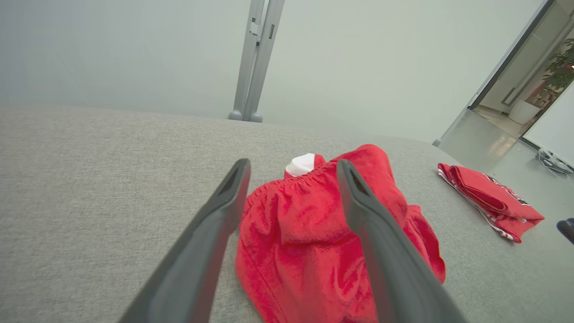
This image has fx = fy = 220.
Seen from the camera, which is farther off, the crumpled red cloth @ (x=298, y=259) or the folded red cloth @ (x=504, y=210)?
the folded red cloth
